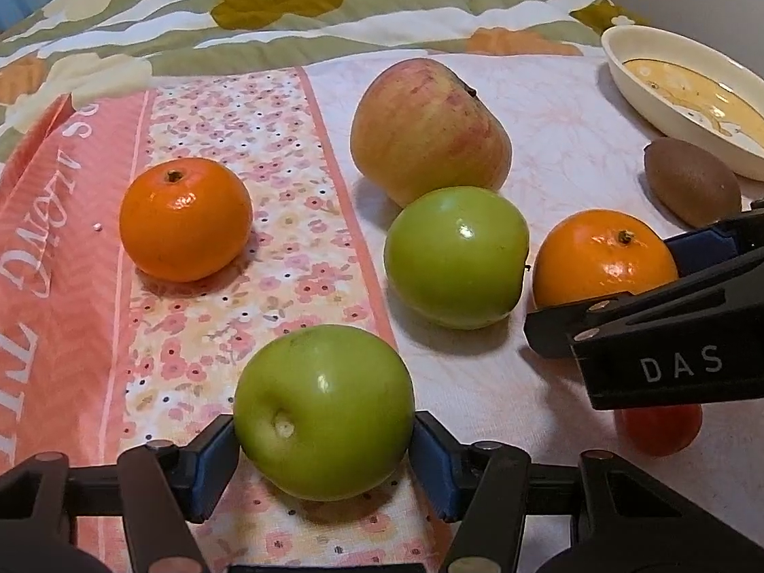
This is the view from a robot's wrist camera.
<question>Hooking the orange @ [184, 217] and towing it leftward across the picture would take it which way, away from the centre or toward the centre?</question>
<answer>Away from the centre</answer>
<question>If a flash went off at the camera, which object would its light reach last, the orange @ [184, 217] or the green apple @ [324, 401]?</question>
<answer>The orange</answer>
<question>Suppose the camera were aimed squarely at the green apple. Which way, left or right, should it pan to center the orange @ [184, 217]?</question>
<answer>Left</answer>
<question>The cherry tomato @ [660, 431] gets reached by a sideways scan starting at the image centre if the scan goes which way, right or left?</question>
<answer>Right</answer>
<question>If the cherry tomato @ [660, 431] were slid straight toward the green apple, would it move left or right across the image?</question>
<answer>Left</answer>
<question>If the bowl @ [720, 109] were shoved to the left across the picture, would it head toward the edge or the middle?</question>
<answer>The middle</answer>
